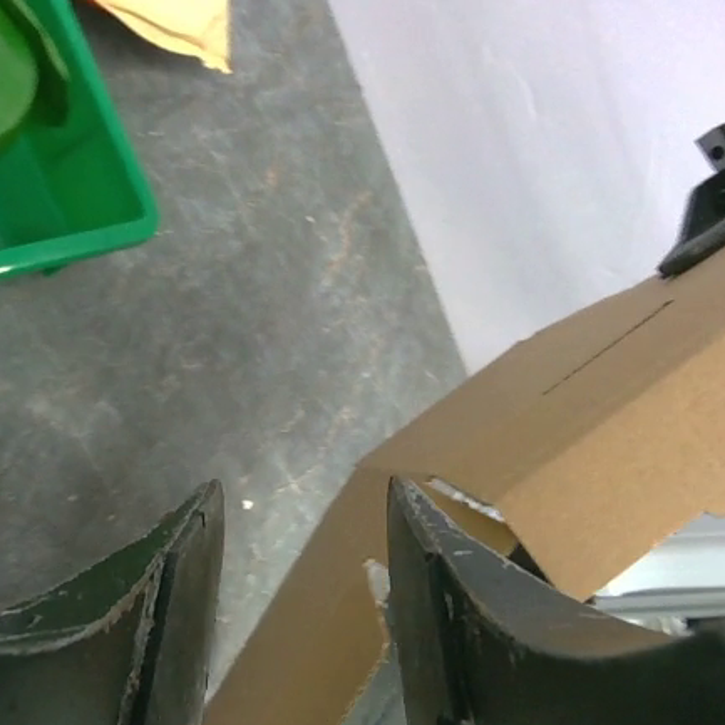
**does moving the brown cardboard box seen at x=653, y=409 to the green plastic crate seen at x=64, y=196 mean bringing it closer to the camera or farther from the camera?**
farther

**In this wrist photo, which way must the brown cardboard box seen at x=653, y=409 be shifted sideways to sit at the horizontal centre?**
left

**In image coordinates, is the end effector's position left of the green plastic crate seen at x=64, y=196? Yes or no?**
no

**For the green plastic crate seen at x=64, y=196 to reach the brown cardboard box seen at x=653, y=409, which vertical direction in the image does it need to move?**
down

